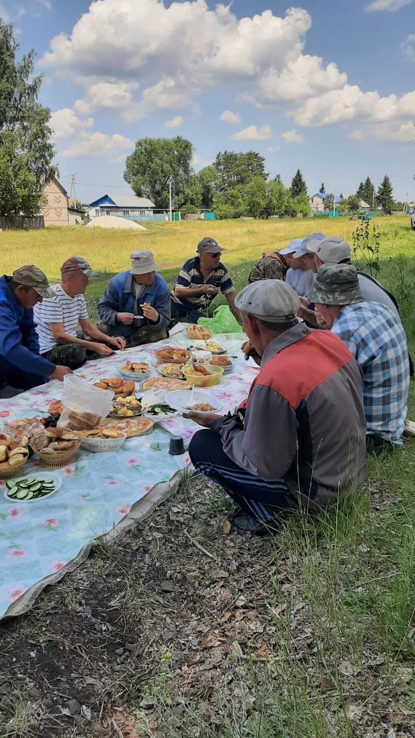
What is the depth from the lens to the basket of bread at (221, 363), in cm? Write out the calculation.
Edges: (210, 360), (231, 366)
True size parallel to the image plane: about 22.3 cm
Apparent size = sqrt((231 - 210)^2 + (366 - 360)^2) = 22 px
Focal length: about 470 px
Depth = focal length * true size / apparent size = 470 * 22.3 / 22 = 476.4 cm
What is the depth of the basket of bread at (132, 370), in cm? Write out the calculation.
Edges: (118, 369), (150, 373)
True size parallel to the image plane: about 31.0 cm
Apparent size = sqrt((150 - 118)^2 + (373 - 369)^2) = 32 px
Depth = focal length * true size / apparent size = 470 * 31.0 / 32 = 455.3 cm
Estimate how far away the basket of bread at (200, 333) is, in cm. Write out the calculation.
Edges: (186, 332), (210, 333)
True size parallel to the image plane: about 29.1 cm
Apparent size = sqrt((210 - 186)^2 + (333 - 332)^2) = 24 px
Depth = focal length * true size / apparent size = 470 * 29.1 / 24 = 569.9 cm
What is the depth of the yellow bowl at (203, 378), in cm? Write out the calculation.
Edges: (183, 374), (223, 371)
True size parallel to the image plane: about 36.4 cm
Apparent size = sqrt((223 - 183)^2 + (374 - 371)^2) = 40 px
Depth = focal length * true size / apparent size = 470 * 36.4 / 40 = 427.7 cm
